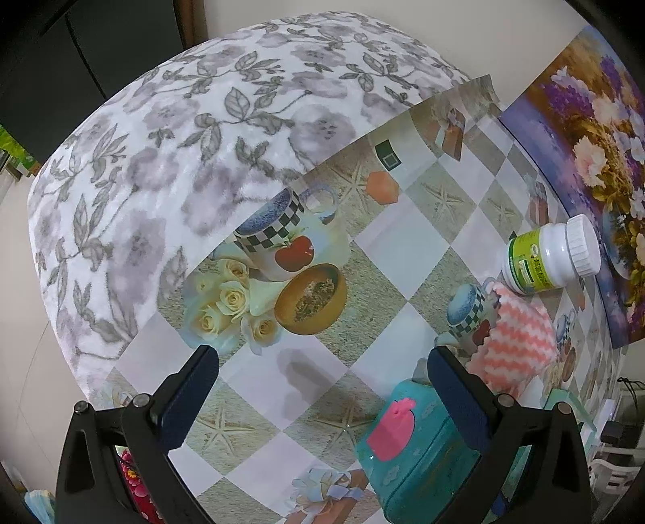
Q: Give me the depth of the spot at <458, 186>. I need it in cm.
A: 20.4 cm
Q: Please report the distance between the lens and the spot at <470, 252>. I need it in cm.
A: 19.3 cm
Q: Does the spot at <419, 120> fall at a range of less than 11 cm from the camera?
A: nope
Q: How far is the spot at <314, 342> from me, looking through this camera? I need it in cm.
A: 15.8 cm
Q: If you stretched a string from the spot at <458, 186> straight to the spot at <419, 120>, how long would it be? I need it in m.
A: 0.075 m
